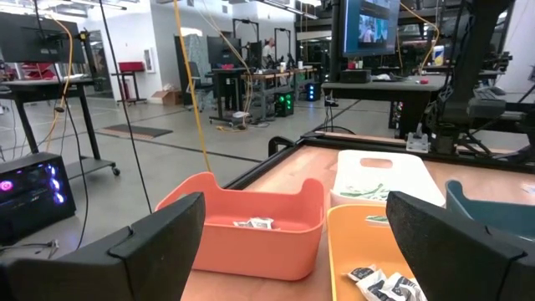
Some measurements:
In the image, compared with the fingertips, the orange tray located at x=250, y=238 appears lower.
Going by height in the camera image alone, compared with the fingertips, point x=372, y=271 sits lower.
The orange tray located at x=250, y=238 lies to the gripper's left.
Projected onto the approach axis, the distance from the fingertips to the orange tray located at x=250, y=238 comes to 14.5 cm.
